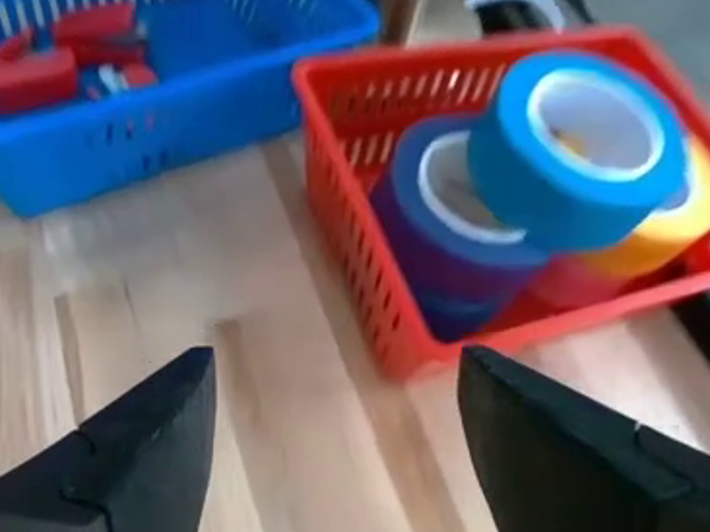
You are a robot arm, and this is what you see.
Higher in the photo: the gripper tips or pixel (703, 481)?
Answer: the gripper tips
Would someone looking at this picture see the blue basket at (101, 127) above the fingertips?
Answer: yes
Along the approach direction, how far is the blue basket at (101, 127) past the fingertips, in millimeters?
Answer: 108 mm
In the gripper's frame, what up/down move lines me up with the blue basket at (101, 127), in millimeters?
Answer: up by 26 mm
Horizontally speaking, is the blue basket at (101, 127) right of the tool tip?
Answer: no
